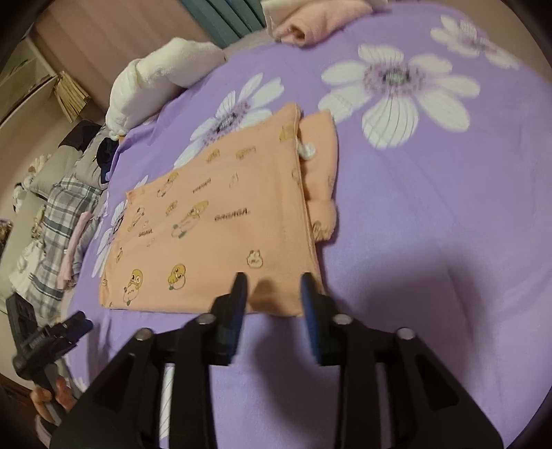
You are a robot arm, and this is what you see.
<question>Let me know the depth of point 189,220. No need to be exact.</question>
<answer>21 cm</answer>
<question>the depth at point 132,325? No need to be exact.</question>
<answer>19 cm</answer>
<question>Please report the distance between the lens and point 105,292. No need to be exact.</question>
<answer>26 cm</answer>
